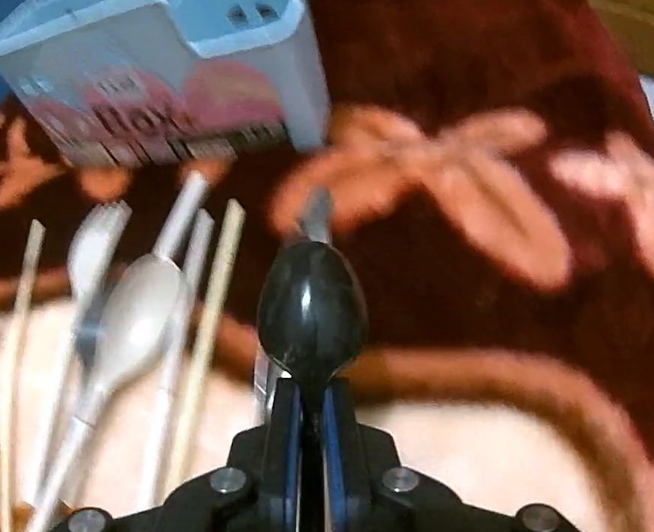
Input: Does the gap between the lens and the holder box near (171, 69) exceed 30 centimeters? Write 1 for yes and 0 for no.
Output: 0
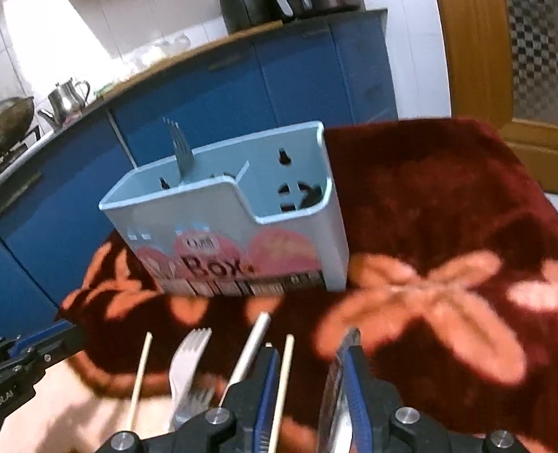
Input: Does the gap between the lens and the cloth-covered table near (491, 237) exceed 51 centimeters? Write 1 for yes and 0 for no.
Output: 0
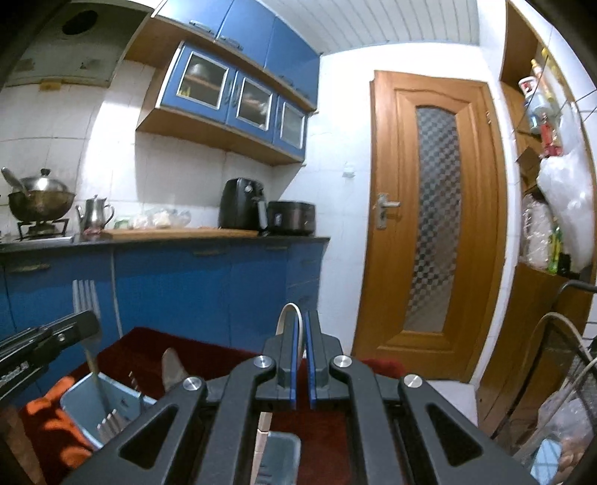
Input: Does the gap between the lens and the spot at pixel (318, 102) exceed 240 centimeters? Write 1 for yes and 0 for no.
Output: 0
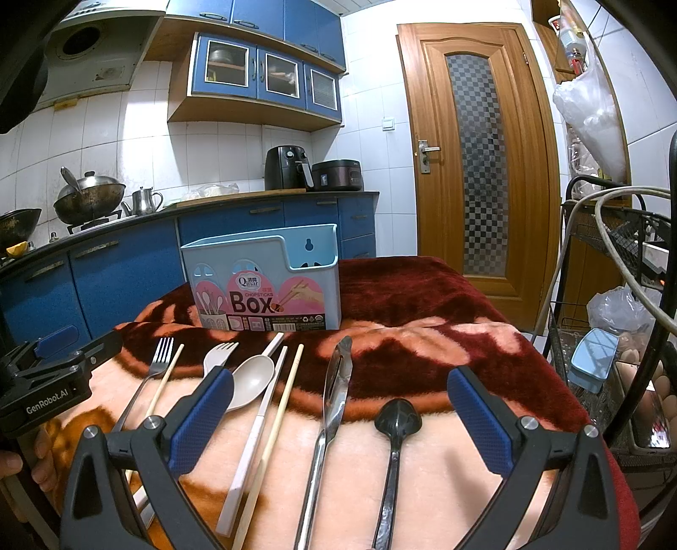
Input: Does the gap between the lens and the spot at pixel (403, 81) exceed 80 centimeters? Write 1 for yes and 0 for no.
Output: 1
